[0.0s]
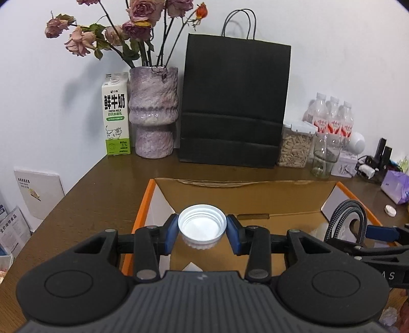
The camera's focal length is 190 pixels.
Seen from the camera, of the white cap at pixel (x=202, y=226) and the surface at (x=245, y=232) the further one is the white cap at pixel (x=202, y=226).
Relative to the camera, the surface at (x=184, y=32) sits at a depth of 45.2 centimetres.
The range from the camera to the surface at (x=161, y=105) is 44.4 centimetres.
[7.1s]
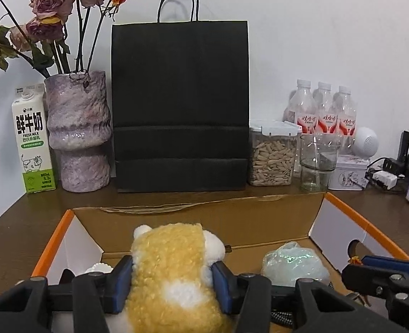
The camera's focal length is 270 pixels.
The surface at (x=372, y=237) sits 25.0 centimetres from the camera.
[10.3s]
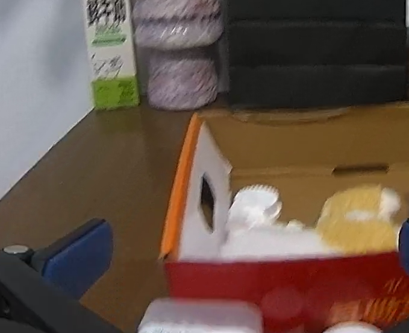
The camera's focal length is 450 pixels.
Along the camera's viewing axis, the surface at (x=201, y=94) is 69.0 centimetres out.
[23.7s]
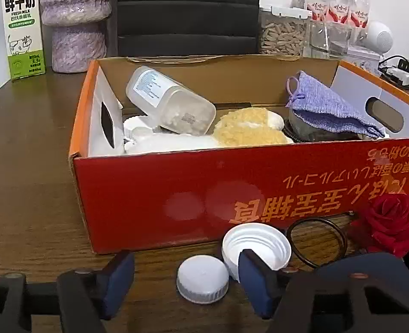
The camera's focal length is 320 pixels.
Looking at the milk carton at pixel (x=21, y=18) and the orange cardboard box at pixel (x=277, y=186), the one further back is the milk carton.
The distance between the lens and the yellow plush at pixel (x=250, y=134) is 21.5 centimetres.
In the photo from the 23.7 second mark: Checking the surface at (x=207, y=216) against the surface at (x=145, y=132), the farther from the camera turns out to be the surface at (x=145, y=132).
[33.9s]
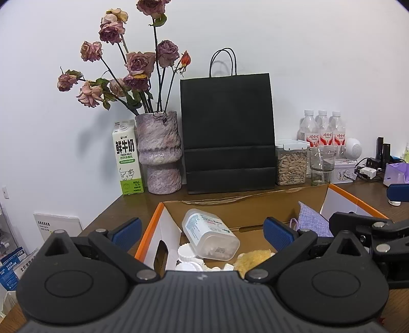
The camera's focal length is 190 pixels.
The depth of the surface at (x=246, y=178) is 54.3 centimetres.
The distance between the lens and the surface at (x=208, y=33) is 54.5 centimetres.
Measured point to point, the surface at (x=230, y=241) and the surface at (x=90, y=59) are 57.8 centimetres apart.
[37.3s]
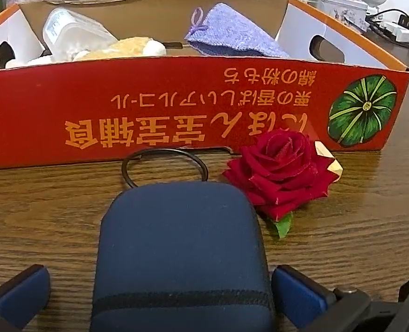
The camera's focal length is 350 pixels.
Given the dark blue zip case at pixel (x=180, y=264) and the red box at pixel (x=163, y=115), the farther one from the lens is the red box.
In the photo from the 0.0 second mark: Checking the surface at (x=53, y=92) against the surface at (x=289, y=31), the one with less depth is the surface at (x=289, y=31).
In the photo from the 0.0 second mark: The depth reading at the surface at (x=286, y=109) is 55.3 centimetres.
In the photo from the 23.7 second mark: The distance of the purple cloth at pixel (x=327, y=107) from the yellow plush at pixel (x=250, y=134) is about 11.0 centimetres.
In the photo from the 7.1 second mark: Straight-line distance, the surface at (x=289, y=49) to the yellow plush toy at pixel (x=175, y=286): 63.0 centimetres.
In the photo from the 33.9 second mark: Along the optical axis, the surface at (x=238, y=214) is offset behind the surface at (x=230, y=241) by 8.0 centimetres.
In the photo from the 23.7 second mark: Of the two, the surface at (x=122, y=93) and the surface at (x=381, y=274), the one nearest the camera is the surface at (x=381, y=274).
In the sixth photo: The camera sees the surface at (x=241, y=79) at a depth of 20.2 centimetres.
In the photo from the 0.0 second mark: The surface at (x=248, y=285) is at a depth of 5.3 centimetres.
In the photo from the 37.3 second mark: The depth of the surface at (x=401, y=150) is 27.5 centimetres.
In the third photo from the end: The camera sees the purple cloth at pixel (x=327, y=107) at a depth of 27.9 centimetres.
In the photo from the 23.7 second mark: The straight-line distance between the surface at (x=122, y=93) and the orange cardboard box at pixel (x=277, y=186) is 25.0 centimetres.
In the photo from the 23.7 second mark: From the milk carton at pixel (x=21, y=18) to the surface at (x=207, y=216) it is 55.5 centimetres.
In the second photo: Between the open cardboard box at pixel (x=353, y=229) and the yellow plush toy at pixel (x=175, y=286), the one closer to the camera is the yellow plush toy.
